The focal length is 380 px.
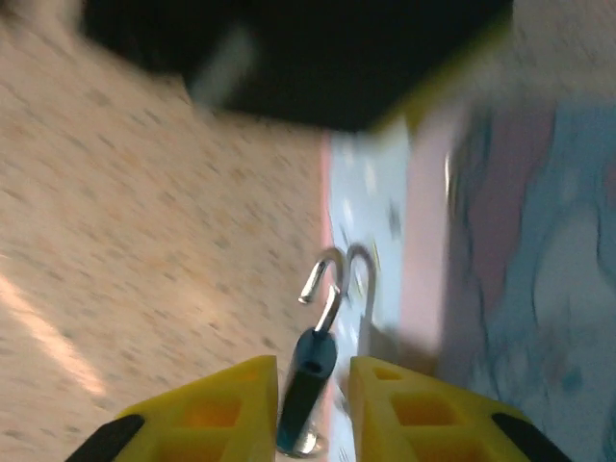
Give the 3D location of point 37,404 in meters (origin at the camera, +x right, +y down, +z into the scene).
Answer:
(-0.093, 0.058, 0.128)

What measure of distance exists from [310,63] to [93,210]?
0.296 ft

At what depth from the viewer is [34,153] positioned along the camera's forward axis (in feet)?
0.361

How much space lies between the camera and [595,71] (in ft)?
0.576

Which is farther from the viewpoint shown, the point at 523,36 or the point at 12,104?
the point at 523,36

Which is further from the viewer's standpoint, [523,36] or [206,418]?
[523,36]

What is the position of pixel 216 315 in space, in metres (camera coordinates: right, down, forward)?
(-0.035, 0.030, 0.142)

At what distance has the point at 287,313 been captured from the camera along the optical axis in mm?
152

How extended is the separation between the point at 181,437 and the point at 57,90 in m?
0.104

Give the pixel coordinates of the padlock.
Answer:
(310, 378)

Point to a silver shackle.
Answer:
[333,279]

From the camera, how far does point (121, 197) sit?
121mm

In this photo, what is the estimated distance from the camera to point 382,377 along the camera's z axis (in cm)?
7.8

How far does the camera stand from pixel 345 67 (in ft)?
0.222

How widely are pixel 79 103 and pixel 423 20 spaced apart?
0.100 meters

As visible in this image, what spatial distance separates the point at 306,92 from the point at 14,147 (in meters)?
0.093

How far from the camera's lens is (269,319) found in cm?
15.0

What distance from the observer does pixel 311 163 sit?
140mm

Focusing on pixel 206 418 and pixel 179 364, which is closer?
pixel 206 418
